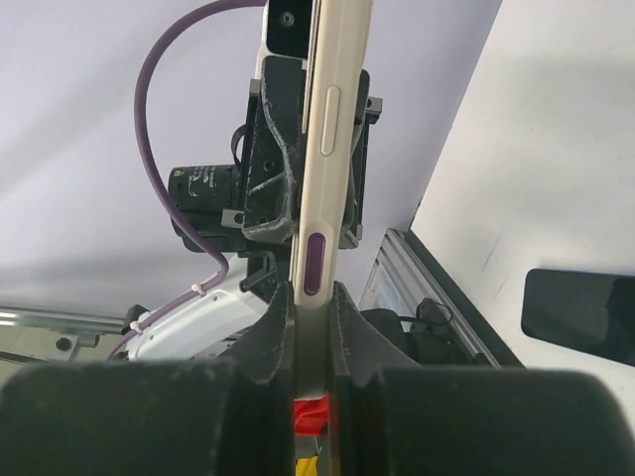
Is the spot at (290, 39) nearer to the camera than the spot at (572, 184), or the other way round?
Answer: the spot at (290, 39)
Is the spot at (383, 16) nearer to the camera than the spot at (354, 324), or the other way round?
Answer: the spot at (354, 324)
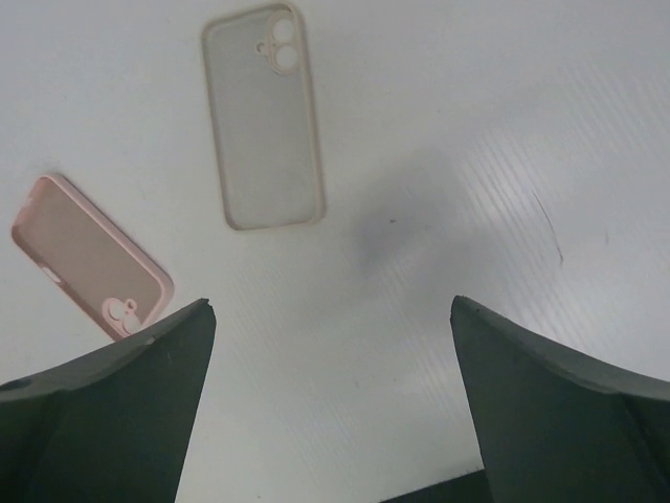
Is the spot at (199, 438) nearer to the camera than the spot at (530, 335), or the other way round?
Answer: the spot at (530, 335)
Is the spot at (549, 266) nearer to the camera than the spot at (383, 444), or the other way round?
Answer: the spot at (549, 266)
